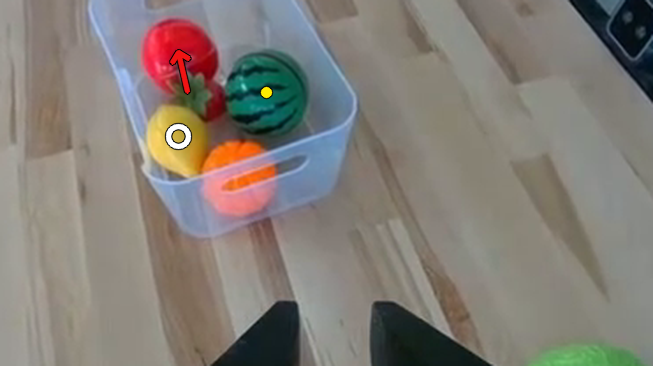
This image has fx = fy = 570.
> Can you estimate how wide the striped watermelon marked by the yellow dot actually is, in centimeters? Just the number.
5.8
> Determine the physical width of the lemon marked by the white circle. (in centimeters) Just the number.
4.5
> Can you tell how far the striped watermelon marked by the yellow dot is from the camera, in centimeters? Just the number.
39.7
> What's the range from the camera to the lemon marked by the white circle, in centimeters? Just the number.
39.1
